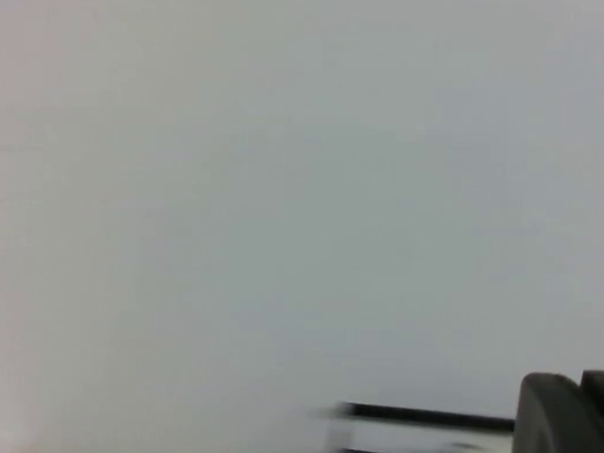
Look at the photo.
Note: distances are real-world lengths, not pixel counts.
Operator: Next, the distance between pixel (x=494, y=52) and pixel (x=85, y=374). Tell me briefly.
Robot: Straight-line distance, pixel (x=494, y=52) to pixel (x=85, y=374): 444 mm.
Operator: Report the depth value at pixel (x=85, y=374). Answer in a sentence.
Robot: Seen from the camera, pixel (x=85, y=374) lies at a depth of 641 mm.
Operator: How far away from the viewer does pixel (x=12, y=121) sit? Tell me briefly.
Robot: The range from the camera to pixel (x=12, y=121) is 553 mm.
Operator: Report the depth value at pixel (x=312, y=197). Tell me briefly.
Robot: The distance between the lens and pixel (x=312, y=197) is 569 mm.
